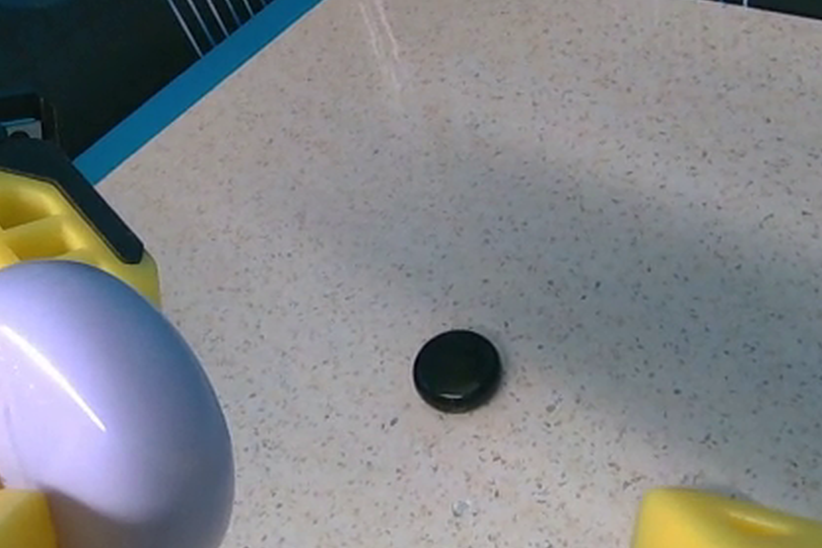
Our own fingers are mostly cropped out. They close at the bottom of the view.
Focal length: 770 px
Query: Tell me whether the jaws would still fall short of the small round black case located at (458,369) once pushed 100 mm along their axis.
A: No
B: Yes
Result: B
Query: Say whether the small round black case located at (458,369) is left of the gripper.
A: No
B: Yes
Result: A
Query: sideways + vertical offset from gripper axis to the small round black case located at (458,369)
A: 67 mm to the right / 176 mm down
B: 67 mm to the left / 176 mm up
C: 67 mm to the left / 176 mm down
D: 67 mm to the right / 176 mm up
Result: A
